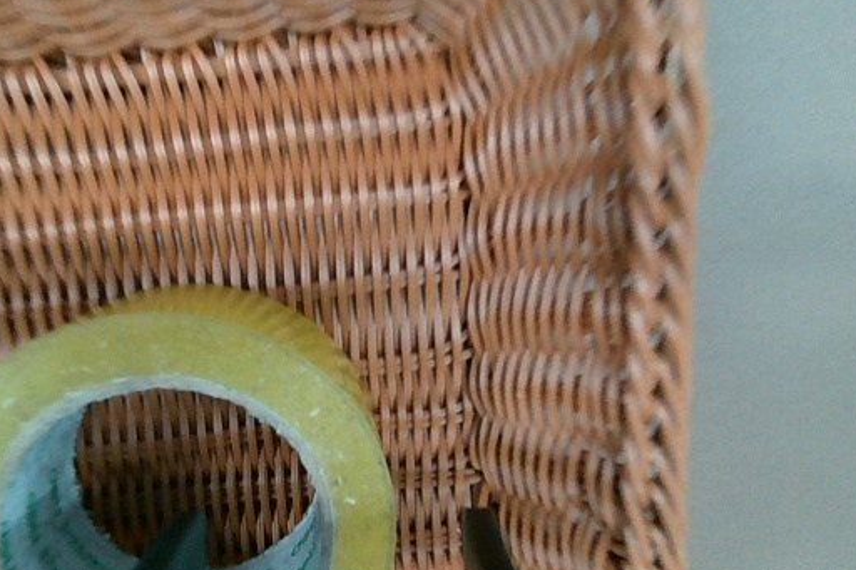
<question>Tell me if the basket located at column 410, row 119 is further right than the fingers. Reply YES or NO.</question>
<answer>YES.</answer>
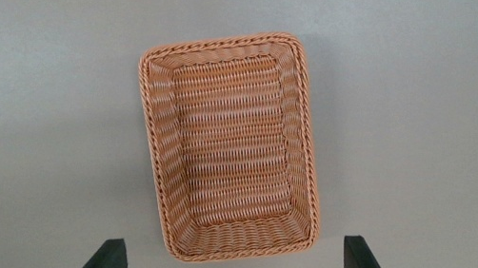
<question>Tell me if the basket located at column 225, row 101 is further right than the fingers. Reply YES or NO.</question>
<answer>NO.</answer>
